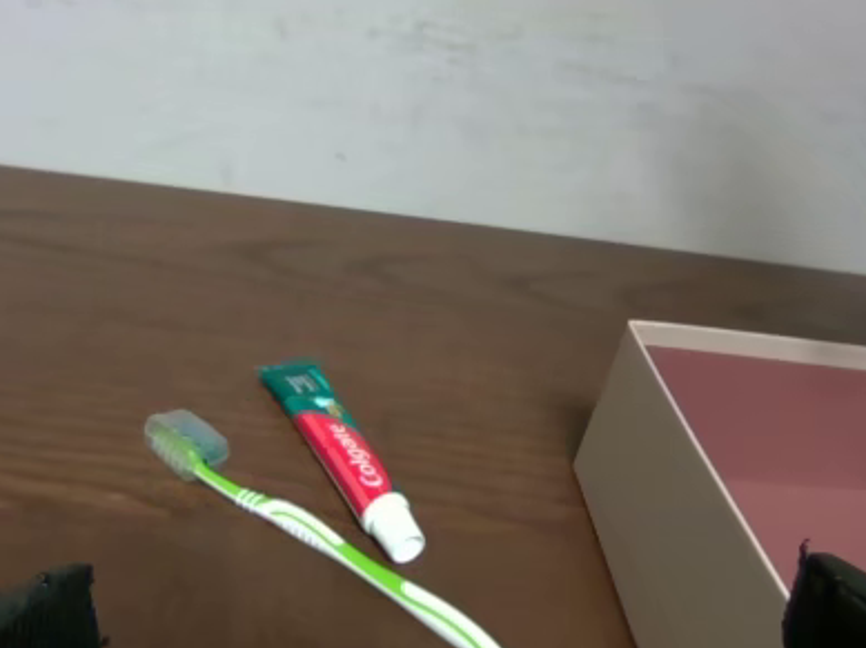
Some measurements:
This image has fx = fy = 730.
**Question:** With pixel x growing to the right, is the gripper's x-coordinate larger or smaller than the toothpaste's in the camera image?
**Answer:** larger

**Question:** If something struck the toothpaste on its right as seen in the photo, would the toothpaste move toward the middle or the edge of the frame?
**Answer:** the edge

